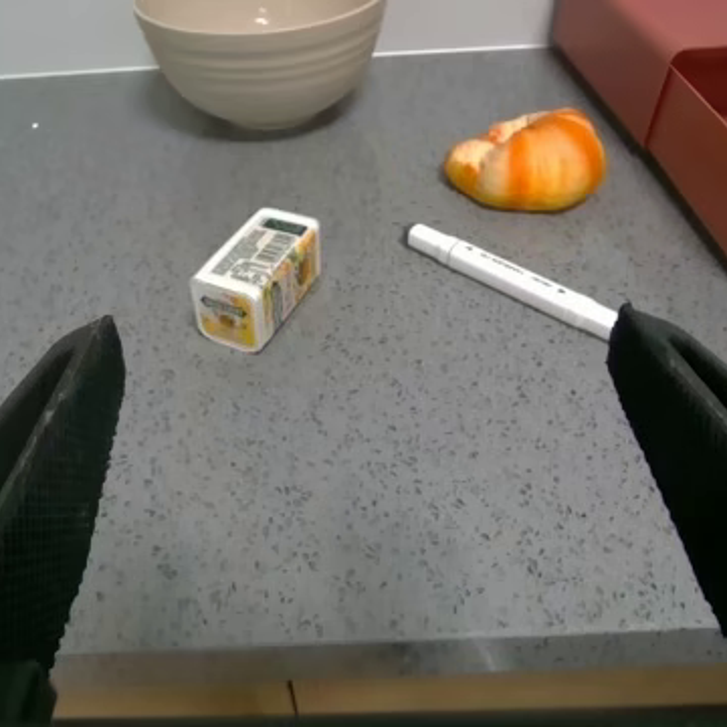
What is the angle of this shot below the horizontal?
~46°.
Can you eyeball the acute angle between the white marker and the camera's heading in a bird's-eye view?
~52°.
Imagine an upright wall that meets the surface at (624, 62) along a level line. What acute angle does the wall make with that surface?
~1°.
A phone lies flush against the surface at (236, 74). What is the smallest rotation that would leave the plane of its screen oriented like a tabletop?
~76°.
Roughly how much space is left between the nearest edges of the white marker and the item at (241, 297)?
~2 in.
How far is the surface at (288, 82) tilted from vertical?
~16°.
